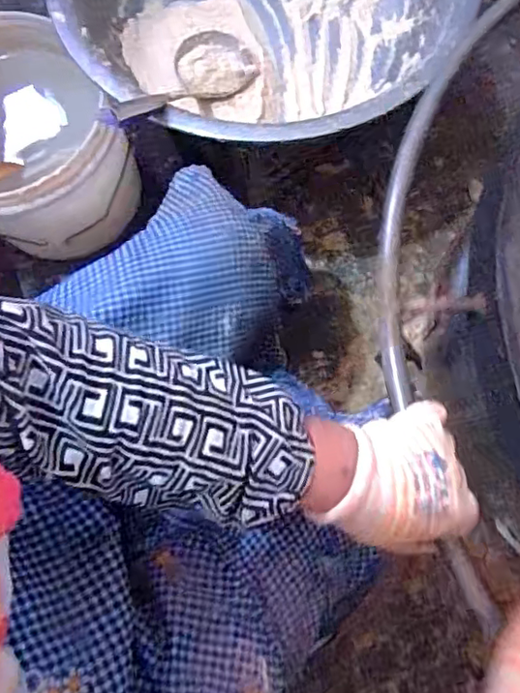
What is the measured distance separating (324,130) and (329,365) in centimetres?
44.3

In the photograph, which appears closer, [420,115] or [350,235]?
[420,115]

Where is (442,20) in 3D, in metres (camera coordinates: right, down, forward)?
(0.245, -0.439, 0.719)

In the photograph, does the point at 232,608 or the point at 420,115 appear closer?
the point at 232,608

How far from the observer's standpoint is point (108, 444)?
336 millimetres

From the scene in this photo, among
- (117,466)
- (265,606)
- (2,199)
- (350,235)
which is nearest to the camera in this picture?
(117,466)

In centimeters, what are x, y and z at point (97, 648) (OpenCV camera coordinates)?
(-9.3, 17.2, 38.8)

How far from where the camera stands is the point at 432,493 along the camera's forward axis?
16.06 inches

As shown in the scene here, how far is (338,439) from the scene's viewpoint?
1.308 feet

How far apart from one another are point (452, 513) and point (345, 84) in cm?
60.7

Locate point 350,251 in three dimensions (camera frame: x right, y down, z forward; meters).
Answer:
(0.157, -0.169, 0.991)

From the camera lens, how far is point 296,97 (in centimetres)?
77.8

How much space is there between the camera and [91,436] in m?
0.331

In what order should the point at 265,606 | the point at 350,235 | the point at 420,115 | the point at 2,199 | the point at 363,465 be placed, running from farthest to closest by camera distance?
the point at 350,235 → the point at 2,199 → the point at 420,115 → the point at 265,606 → the point at 363,465

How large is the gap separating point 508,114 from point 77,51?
18.95 inches

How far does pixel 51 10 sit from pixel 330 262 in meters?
0.551

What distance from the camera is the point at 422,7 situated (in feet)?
2.438

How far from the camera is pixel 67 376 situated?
1.043 ft

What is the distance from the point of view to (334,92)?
2.562 feet

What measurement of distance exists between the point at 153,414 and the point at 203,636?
0.173m

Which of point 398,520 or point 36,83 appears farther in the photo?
point 36,83

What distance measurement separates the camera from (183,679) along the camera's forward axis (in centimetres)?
41.5

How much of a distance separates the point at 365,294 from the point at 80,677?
0.699 metres
